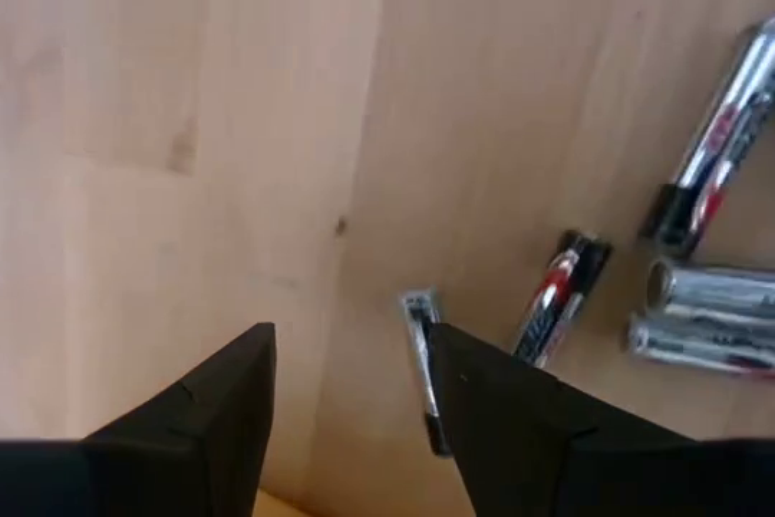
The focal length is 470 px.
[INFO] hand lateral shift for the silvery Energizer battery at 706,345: 7 centimetres to the right.
